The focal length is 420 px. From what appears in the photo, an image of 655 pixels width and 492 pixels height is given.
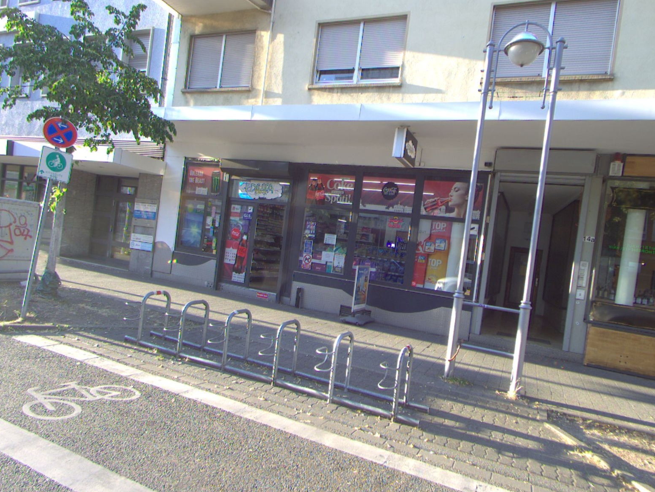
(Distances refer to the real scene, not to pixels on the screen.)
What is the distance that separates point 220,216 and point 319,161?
10.0 feet

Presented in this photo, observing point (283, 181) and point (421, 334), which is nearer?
point (421, 334)

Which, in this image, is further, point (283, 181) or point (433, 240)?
point (283, 181)

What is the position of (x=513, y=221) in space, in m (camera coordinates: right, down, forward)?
(5.88, -0.73, 12.93)

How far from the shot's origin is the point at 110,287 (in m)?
9.77

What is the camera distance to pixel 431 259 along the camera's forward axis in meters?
8.59

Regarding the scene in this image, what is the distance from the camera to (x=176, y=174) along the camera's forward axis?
11.8 m

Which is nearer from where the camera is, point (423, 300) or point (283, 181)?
point (423, 300)

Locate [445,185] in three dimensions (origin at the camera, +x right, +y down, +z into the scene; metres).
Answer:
(2.42, -1.18, 8.44)

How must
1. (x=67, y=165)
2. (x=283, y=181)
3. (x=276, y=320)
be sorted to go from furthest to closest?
(x=283, y=181) → (x=276, y=320) → (x=67, y=165)

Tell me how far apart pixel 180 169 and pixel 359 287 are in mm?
6249

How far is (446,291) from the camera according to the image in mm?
8400

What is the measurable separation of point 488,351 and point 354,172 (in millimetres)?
4584

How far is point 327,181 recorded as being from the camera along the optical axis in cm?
967

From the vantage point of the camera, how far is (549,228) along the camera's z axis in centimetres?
1245

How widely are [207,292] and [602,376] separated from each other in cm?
847

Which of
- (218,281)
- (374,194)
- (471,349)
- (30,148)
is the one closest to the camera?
(471,349)

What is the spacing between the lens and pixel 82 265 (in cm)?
1305

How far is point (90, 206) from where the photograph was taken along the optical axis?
14421mm

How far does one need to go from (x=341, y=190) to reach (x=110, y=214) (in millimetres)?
9503

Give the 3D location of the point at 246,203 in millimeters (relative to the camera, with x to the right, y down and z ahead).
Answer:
(-2002, -1011, 10660)

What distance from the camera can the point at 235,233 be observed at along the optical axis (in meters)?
10.8

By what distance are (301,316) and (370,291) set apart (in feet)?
5.14
